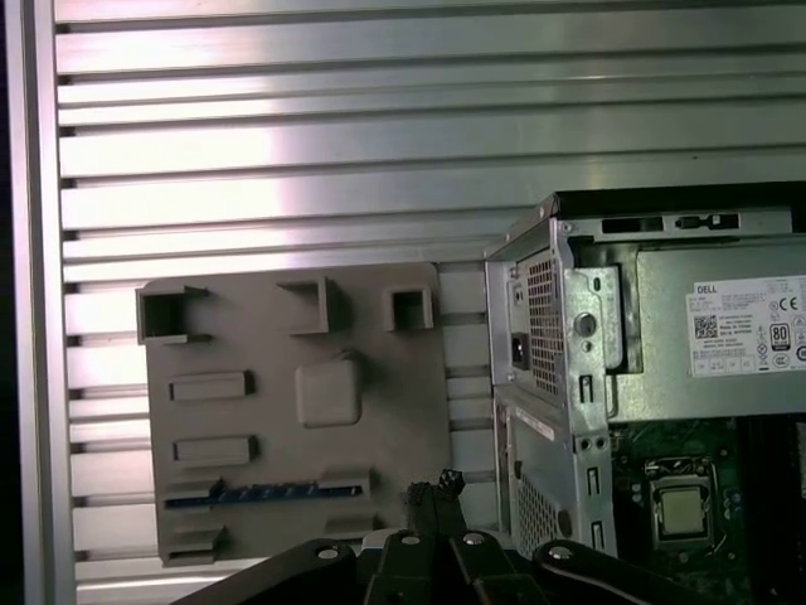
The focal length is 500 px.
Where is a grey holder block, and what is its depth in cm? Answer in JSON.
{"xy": [407, 303], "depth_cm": 35.9}
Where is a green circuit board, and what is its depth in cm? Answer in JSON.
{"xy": [661, 459], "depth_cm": 35.8}
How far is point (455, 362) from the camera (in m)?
0.377
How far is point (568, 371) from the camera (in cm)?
20.7
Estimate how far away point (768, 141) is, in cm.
38.9
